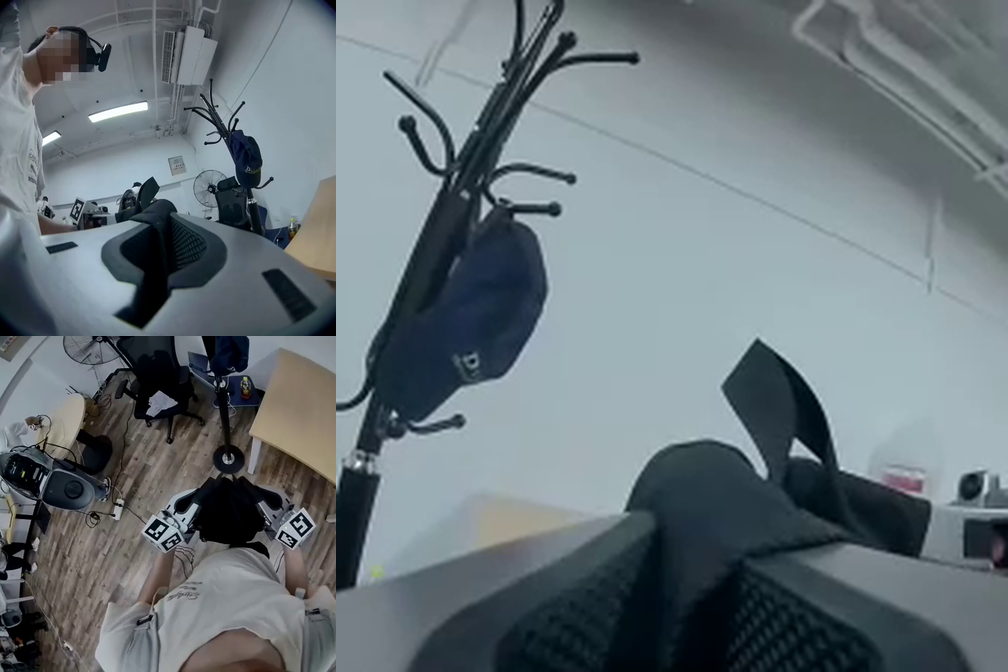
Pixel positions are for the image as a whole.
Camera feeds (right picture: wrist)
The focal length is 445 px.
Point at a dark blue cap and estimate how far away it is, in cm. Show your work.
Position in the image: (473, 300)
Endpoints: (432, 300), (512, 362)
Apparent span = sqrt((512 - 432)**2 + (362 - 300)**2) = 101 px
Real span ~ 12.1 cm
Distance from the camera = focal length * real span / apparent span = 445 * 12.1 / 101 = 53.3 cm
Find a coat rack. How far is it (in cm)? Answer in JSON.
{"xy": [426, 261], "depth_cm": 53.7}
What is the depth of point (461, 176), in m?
0.567
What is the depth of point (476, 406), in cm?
137.2
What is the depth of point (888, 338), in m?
2.048
